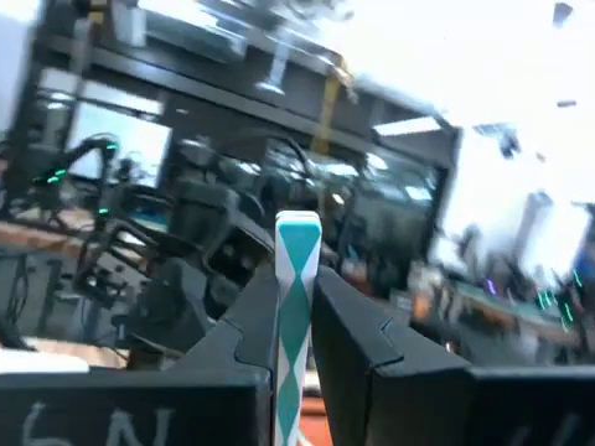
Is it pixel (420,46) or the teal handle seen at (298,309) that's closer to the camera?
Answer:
the teal handle seen at (298,309)
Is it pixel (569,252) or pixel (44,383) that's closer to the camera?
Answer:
pixel (44,383)
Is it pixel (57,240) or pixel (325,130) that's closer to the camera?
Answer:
pixel (57,240)
